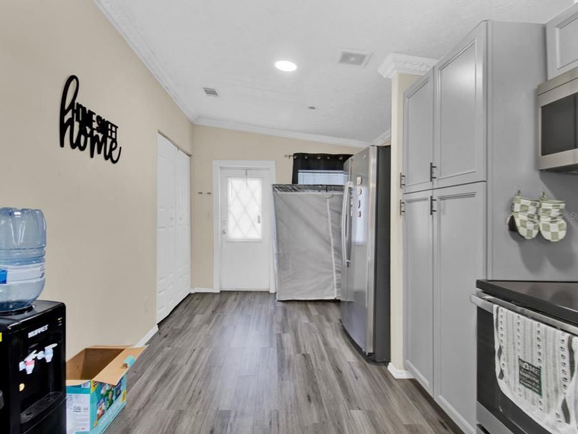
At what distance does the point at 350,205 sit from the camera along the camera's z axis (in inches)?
125

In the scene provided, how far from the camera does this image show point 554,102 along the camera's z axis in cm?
141

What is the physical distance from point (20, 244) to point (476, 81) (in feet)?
7.49

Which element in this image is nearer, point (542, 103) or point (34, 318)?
point (34, 318)

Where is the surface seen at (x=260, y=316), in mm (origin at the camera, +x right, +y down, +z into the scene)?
(-356, 1229, 3805)

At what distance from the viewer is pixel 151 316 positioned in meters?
3.11

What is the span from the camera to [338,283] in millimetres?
4532

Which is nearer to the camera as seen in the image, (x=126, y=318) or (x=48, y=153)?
(x=48, y=153)

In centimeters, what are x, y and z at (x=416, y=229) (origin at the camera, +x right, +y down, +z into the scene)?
(88, 9, 216)

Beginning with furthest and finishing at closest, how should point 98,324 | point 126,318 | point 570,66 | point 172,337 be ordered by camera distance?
point 172,337 > point 126,318 > point 98,324 > point 570,66

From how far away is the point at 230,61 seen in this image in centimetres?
280

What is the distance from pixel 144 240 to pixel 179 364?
1177 mm

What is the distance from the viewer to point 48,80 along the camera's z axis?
5.31ft

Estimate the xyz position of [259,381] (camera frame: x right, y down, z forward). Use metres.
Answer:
(-0.23, 1.24, 2.31)

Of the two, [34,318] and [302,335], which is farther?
[302,335]

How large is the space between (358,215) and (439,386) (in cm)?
152

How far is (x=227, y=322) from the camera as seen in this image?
139 inches

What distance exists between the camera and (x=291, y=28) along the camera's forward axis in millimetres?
2182

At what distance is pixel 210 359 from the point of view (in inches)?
104

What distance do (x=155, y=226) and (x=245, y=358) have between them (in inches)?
64.2

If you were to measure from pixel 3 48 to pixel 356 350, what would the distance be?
319cm

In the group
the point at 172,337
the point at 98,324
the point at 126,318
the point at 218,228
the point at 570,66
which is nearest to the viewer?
the point at 570,66

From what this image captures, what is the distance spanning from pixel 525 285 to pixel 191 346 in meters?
2.65
